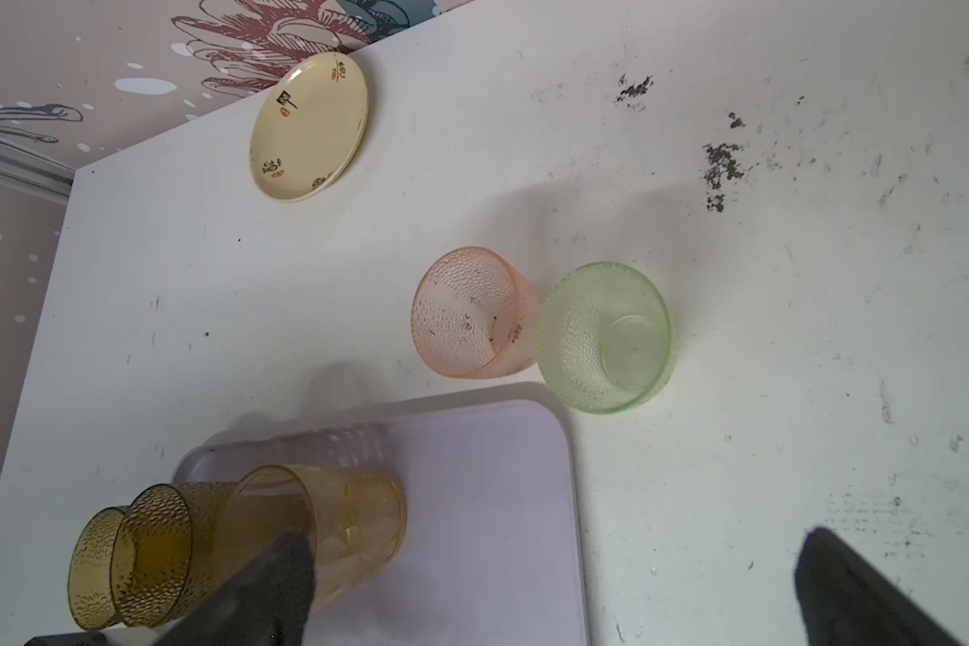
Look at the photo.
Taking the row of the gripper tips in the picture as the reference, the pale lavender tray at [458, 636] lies below it.
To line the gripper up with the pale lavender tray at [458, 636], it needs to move 6.4 centimetres left.
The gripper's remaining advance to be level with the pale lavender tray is 12.5 centimetres.
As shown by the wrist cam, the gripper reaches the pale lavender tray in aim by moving down.
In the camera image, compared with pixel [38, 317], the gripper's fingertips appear lower.
